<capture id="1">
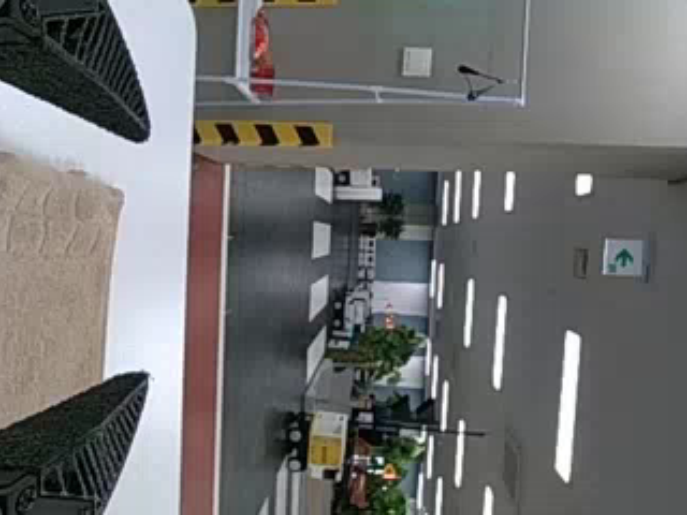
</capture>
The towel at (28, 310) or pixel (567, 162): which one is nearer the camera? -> the towel at (28, 310)
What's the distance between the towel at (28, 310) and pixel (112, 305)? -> 0.4 feet
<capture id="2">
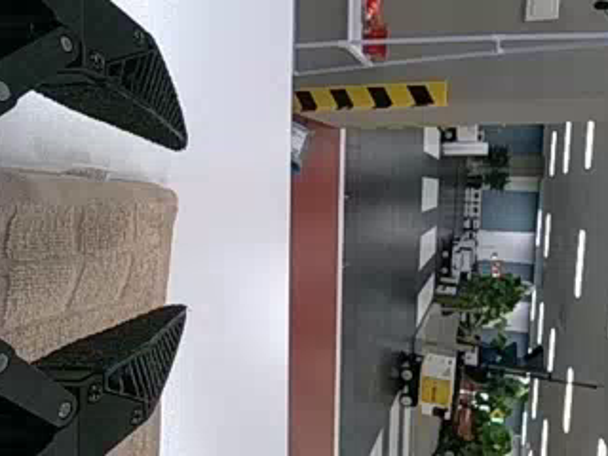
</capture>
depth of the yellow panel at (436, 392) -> 16.9 feet
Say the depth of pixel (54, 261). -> 0.7 feet
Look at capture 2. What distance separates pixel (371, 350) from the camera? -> 13.3 feet
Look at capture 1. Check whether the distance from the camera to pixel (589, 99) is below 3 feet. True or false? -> false
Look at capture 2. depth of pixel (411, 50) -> 5.7 feet
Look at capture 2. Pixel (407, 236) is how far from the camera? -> 17.8 feet
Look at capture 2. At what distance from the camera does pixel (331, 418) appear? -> 10.3 feet
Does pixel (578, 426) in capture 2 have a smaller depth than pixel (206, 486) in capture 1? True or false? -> false
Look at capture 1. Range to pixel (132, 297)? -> 1.6 feet
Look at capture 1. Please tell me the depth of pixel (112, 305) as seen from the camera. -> 1.5 feet
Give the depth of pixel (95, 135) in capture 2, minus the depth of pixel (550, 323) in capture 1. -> -14.2 feet
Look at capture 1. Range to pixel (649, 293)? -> 9.5 feet
